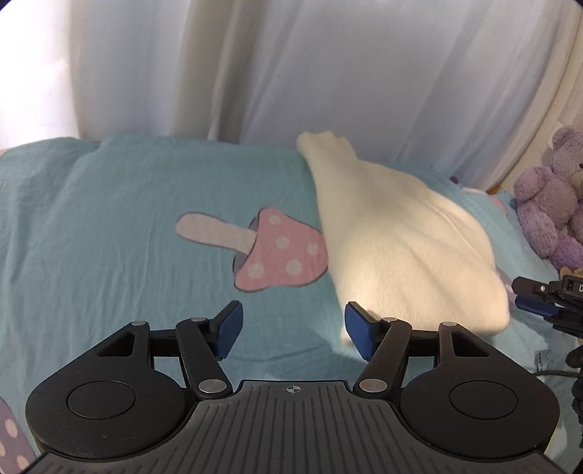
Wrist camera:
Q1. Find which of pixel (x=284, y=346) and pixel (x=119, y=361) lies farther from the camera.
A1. pixel (x=284, y=346)

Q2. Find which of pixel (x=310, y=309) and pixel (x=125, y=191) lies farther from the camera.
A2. pixel (x=125, y=191)

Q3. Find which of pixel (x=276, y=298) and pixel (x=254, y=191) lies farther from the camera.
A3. pixel (x=254, y=191)

